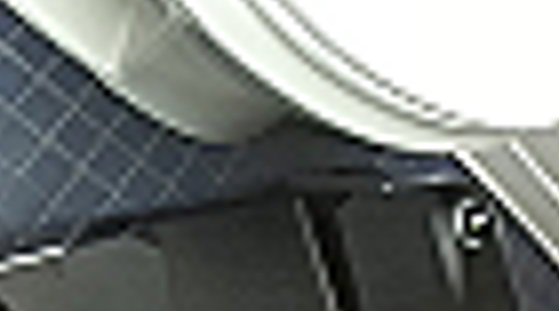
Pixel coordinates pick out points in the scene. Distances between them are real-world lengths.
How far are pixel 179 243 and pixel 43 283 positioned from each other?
0.485ft

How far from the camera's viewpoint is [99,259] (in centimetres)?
58.5

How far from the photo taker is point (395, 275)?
73.2cm

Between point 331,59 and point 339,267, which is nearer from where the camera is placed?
point 331,59

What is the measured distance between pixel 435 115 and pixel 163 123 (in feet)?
1.44

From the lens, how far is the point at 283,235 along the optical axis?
730 mm

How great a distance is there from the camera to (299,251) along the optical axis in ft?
2.39

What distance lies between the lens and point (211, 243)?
0.69 m

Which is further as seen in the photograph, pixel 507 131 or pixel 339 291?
pixel 339 291

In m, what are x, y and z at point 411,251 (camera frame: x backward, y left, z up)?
(-0.749, -0.138, -0.100)

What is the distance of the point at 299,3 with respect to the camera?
1.662 ft

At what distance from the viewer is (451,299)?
0.76m

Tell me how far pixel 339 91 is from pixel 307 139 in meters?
0.44

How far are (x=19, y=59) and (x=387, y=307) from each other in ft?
1.64

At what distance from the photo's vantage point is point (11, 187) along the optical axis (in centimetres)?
81.1

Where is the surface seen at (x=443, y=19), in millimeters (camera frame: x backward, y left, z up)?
(-584, -136, 112)

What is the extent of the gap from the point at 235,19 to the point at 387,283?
330mm

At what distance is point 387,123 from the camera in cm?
59.7

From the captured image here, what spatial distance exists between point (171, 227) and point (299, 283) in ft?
0.46

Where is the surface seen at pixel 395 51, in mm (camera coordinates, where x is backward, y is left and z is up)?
(-550, -90, 81)
